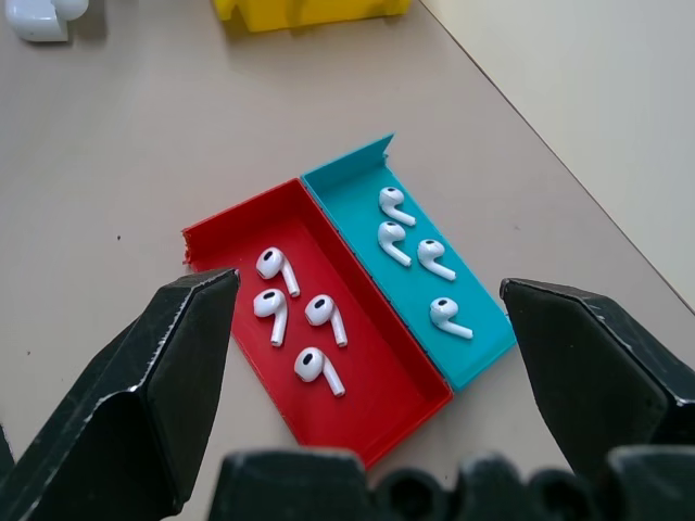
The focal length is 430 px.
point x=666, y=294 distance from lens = 11.5 inches
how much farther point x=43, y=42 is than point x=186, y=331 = 8.4 inches
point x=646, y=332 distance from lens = 2.7 inches
